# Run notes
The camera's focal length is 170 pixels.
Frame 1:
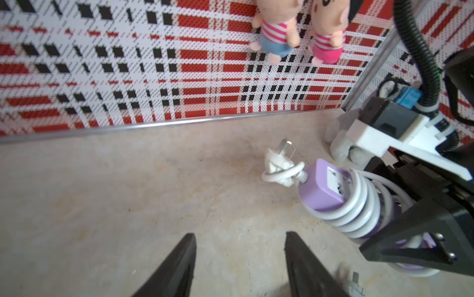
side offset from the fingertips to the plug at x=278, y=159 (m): right 0.042
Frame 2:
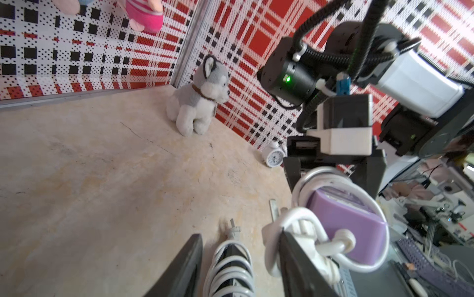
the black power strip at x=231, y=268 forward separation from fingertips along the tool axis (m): 0.087
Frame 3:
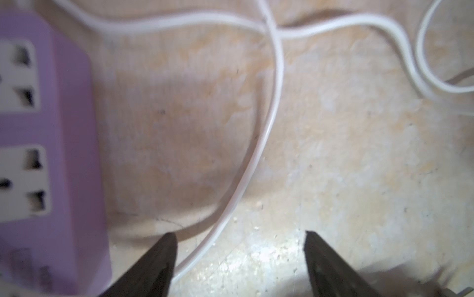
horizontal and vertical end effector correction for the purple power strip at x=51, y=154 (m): left 0.098 / up 0.046
